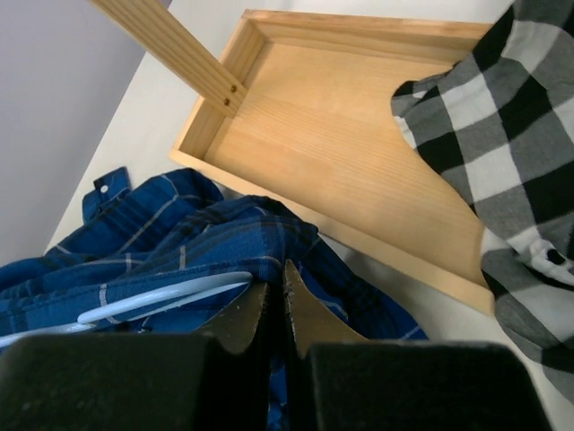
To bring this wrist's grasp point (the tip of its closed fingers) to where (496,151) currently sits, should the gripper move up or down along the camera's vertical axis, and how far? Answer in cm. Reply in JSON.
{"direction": "up", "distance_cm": 7.7}

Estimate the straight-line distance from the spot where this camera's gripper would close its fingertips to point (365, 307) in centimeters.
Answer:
17.3

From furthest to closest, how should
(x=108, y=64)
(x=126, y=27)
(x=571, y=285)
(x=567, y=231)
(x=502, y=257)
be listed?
1. (x=108, y=64)
2. (x=126, y=27)
3. (x=502, y=257)
4. (x=571, y=285)
5. (x=567, y=231)

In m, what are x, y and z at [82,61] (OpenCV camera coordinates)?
(-0.396, -0.305, 0.676)

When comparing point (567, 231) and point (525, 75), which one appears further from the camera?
point (525, 75)

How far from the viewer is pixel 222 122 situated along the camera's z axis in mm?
515

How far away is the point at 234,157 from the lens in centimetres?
48.5

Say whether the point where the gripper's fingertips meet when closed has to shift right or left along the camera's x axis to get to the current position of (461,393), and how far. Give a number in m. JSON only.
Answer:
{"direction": "right", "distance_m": 0.019}

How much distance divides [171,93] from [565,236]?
1.925ft

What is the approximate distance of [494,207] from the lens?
0.283 m

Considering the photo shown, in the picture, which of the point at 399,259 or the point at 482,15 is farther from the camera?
the point at 482,15

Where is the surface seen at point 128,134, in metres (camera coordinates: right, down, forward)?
(-0.288, -0.153, 0.637)

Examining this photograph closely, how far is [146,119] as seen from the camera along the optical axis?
0.621m

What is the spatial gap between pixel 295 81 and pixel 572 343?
1.314 ft

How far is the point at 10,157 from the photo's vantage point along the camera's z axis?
0.637m

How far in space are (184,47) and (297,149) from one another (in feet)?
0.587

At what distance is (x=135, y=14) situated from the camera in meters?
0.357

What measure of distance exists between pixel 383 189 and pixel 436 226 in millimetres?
66

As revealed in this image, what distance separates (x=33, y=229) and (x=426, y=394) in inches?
33.62

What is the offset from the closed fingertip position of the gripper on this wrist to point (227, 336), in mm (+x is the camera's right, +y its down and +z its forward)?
(-9, 5, -75)

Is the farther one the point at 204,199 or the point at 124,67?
the point at 124,67

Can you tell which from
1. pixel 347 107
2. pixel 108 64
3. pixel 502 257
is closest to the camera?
pixel 502 257

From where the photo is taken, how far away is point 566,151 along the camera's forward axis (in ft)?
0.823

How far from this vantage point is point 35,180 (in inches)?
26.72

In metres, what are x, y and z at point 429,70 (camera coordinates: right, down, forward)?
(0.154, -0.160, 0.377)

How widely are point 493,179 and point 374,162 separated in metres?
0.123

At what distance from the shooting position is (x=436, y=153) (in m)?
0.338
